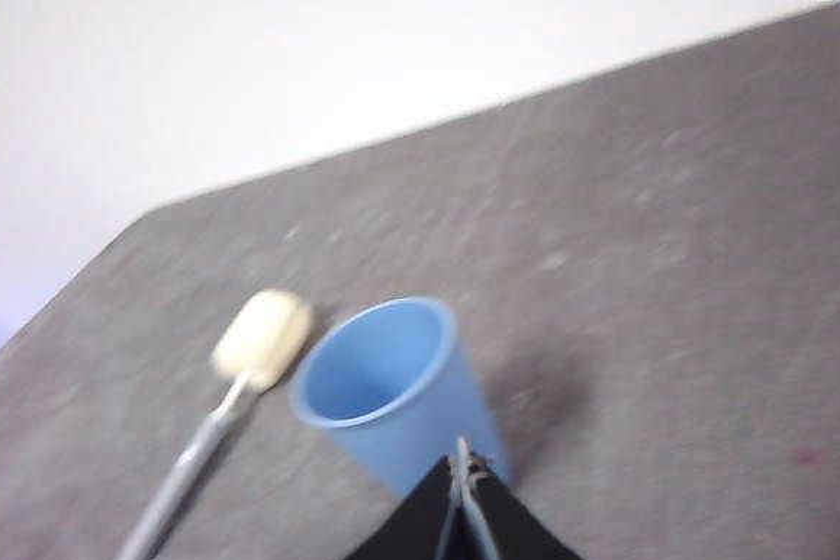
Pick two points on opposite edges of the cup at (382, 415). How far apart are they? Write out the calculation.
Real span ≈ 7.2 cm
Endpoints: (329, 436), (475, 381)
Span in the image = √((475 - 329)² + (436 - 381)²) = 156 px
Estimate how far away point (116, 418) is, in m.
0.58
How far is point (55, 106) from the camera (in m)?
0.90
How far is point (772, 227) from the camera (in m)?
0.42
